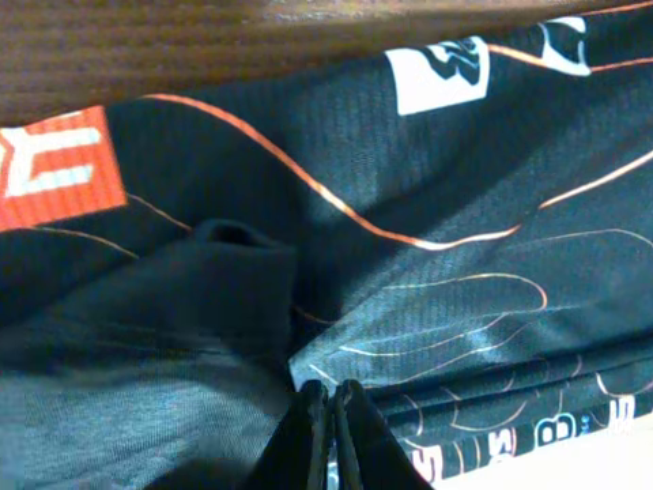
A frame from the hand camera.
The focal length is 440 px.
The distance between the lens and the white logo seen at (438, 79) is 3 inches.
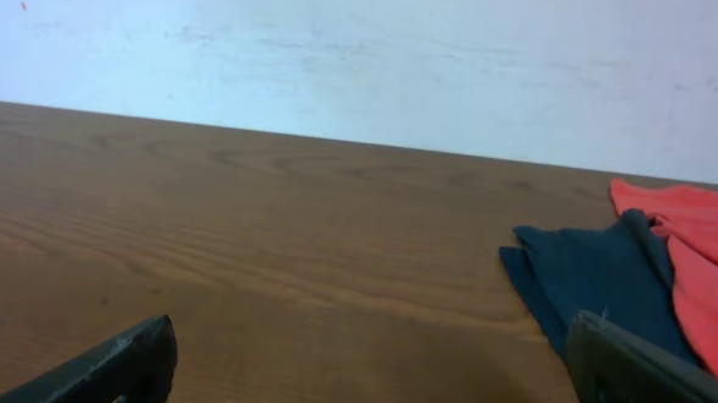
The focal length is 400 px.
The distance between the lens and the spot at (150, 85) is 25 inches.
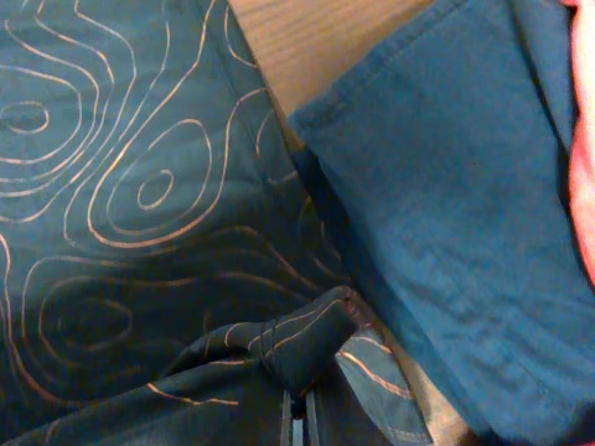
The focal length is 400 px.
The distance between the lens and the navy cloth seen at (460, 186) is 8 inches.
